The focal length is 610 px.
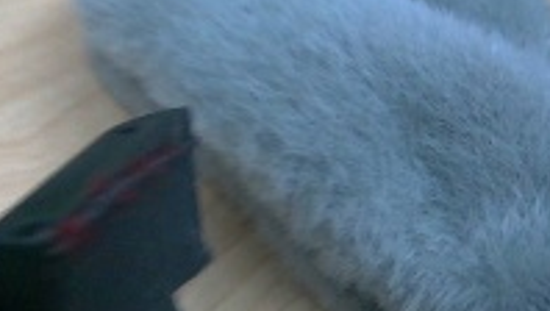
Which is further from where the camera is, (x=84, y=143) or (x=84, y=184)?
(x=84, y=143)

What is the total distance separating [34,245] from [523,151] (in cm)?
8.8

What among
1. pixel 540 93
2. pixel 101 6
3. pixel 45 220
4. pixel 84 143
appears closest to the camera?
pixel 45 220

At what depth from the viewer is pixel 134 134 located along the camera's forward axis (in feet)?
0.295

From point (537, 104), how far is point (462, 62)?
1.8cm

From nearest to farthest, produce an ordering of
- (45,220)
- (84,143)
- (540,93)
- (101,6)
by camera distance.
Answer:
1. (45,220)
2. (540,93)
3. (101,6)
4. (84,143)

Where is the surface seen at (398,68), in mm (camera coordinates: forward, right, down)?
(124, 26, -18)

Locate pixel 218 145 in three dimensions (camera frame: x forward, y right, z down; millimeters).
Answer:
(137, -12, -2)

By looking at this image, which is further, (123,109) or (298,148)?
(123,109)

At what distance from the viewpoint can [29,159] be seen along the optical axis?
7.00 inches

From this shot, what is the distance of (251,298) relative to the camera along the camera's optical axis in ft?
0.519

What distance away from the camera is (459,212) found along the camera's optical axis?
11.9cm

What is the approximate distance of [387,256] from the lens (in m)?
0.121

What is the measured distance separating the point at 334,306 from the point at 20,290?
95 mm

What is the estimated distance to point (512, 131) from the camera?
0.116 meters

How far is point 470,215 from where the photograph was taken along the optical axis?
0.118 metres

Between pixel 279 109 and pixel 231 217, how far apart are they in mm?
51

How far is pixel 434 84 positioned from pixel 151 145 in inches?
2.45

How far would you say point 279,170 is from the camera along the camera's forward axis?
0.423 ft

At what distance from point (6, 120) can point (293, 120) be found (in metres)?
0.095

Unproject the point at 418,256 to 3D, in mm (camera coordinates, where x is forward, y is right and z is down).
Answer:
(119, 29, 20)

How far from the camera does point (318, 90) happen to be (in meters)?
0.129

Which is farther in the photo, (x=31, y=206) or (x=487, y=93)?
(x=487, y=93)
